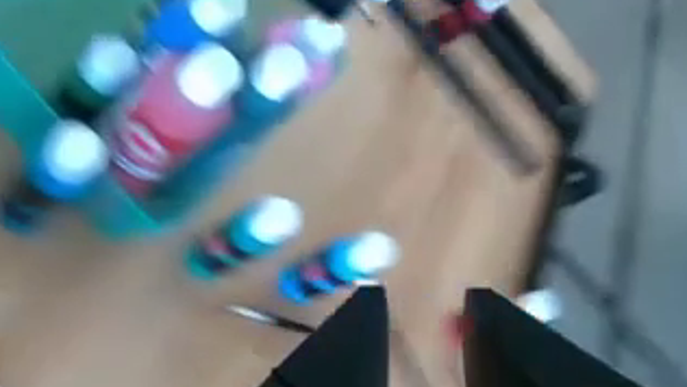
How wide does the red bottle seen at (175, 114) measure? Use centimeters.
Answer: 4.7 cm
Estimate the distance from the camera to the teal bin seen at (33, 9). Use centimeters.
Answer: 47.3 cm
